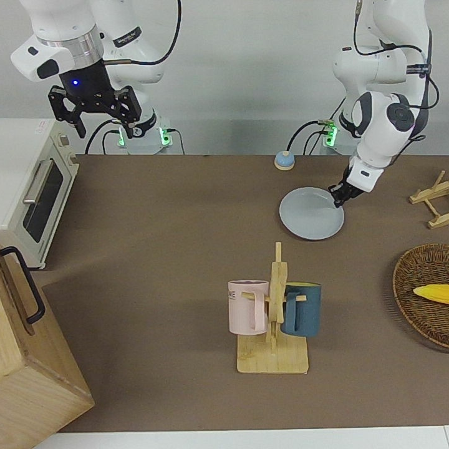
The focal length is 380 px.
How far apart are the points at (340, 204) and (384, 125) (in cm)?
31.4
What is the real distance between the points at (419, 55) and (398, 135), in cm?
22.0
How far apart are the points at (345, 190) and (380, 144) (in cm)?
19.7
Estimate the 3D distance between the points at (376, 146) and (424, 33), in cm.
27.6
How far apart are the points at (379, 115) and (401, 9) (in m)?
0.230
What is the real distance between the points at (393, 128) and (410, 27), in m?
0.238
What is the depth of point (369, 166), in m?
0.919
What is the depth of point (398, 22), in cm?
84.6
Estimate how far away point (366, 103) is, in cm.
89.6
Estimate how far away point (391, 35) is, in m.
0.886
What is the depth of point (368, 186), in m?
0.914
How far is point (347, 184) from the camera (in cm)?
100.5
